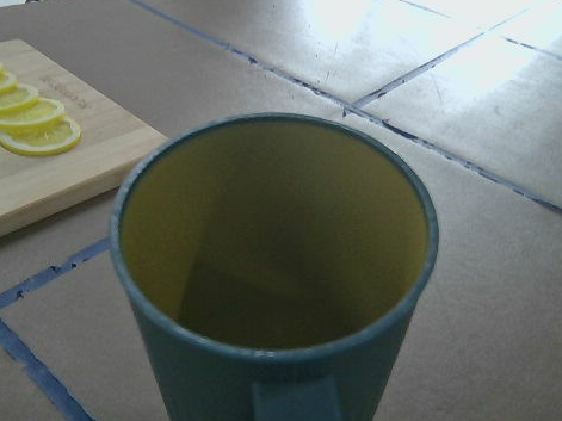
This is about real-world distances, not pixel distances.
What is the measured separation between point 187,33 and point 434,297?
0.449 meters

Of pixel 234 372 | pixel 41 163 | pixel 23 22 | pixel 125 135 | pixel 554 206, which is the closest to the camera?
pixel 234 372

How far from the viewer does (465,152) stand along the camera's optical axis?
538 millimetres

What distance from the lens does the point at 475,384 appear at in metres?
0.320

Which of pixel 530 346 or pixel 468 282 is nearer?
pixel 530 346

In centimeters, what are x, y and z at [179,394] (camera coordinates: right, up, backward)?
(-2.4, -4.4, -13.3)

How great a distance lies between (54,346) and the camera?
0.957 ft

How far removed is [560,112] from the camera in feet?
2.143

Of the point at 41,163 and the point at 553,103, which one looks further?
the point at 553,103

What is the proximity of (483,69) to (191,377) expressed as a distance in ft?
2.292

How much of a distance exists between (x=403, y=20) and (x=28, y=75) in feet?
1.861

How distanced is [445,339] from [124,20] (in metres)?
0.528

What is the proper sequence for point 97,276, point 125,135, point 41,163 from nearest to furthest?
point 97,276 → point 41,163 → point 125,135

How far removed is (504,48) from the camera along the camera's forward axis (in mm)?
808

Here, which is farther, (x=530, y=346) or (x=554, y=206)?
(x=554, y=206)

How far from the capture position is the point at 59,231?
35.8cm

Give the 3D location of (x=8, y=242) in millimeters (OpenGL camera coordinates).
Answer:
(-171, -20, -344)

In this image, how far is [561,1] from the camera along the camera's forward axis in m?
1.096

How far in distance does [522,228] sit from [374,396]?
355 millimetres

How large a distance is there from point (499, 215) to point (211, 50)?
361 millimetres

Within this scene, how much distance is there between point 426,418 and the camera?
0.297 m

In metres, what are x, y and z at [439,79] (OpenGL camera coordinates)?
(0.191, 0.159, -0.673)

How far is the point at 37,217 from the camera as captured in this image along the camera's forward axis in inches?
14.17
